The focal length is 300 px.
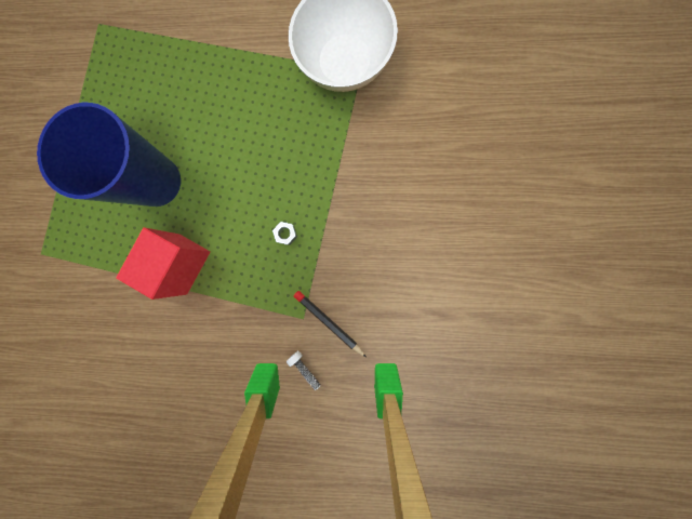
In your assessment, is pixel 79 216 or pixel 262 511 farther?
pixel 79 216

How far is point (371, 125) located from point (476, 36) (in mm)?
132

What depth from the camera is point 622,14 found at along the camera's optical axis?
0.281m

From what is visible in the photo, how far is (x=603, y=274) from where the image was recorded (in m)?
0.274

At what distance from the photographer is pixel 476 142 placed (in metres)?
0.286

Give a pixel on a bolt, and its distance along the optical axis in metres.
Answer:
(303, 370), 0.279 metres

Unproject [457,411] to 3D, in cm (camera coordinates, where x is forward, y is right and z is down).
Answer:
(27.8, 10.4, 14.2)

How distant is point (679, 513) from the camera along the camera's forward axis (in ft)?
0.863

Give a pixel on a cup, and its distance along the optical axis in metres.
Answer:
(96,158), 0.266 metres

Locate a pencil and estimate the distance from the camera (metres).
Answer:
(328,322), 0.281 metres

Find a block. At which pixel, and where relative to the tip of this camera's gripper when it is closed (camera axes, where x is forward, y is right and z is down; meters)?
(162, 264), offset (0.114, -0.143, -0.048)

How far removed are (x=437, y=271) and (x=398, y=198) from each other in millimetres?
80

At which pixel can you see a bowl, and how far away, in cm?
[342,41], 29.2 cm

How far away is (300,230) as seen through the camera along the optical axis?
293mm

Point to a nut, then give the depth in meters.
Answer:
[280, 229], 0.289 meters

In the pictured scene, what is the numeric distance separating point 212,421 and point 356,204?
255 millimetres

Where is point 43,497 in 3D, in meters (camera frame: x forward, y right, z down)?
(0.302, -0.305, 0.241)

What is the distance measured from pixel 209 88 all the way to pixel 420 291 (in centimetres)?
29.4

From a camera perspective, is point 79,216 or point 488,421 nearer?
point 488,421

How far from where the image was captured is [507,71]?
28.6 cm

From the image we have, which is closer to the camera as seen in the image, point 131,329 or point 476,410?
point 476,410

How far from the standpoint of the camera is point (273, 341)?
11.49 inches

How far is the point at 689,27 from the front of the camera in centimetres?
27.6
